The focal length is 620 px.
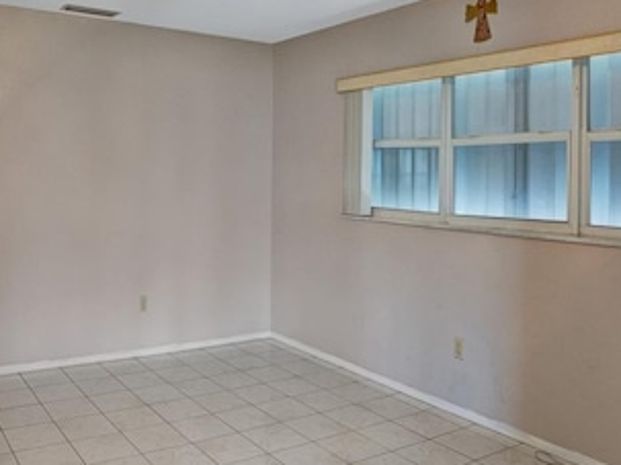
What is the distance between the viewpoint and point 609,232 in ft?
10.9

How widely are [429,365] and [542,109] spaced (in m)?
1.65

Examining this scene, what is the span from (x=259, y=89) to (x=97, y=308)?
7.28ft

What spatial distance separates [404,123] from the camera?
4.34 meters

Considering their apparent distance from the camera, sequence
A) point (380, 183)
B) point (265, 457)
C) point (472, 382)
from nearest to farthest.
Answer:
point (265, 457) → point (472, 382) → point (380, 183)

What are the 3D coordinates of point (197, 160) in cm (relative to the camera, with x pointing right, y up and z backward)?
(-90, 57, -485)

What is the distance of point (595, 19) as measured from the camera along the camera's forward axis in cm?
317

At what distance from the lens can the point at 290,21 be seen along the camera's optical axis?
175 inches

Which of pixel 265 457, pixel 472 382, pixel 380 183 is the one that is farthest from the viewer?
pixel 380 183

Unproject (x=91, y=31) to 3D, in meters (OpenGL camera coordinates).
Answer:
(-1.57, 1.44, -4.18)

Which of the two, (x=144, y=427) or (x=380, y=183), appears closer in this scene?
(x=144, y=427)

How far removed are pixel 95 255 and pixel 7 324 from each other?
76 centimetres

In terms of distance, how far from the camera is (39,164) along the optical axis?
4.04 metres

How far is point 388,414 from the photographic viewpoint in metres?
3.87

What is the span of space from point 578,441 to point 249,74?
337 cm

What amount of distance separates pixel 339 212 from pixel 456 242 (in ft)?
3.39

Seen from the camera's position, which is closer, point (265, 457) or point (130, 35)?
point (265, 457)

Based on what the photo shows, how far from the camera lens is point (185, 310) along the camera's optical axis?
4.89 m

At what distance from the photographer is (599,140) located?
331cm

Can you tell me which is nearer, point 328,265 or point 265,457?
point 265,457

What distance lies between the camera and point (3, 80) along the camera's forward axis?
151 inches

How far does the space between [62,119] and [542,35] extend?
3.01 metres

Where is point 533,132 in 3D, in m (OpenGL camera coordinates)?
(1.18, 0.56, -3.60)
